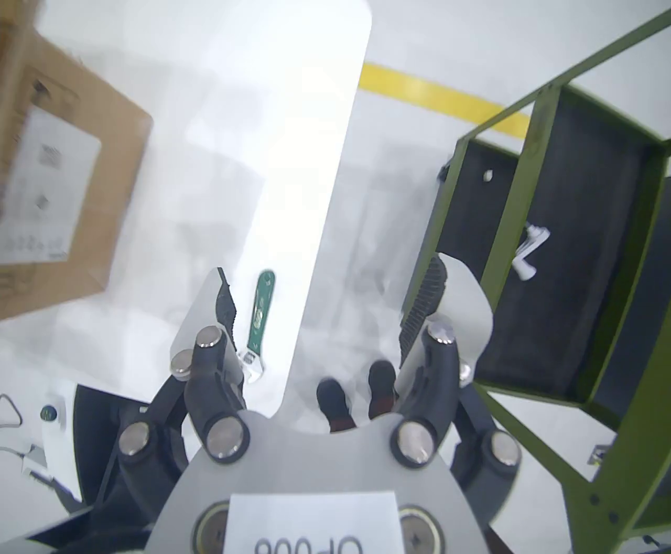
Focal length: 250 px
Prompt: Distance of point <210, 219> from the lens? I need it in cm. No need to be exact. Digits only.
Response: 32

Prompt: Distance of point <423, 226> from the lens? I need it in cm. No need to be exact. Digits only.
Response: 94

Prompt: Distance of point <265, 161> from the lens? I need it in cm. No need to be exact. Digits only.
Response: 31

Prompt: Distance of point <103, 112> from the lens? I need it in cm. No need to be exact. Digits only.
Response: 23

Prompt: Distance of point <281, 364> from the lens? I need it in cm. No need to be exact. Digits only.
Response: 34

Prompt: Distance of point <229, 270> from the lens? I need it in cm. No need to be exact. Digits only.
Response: 32

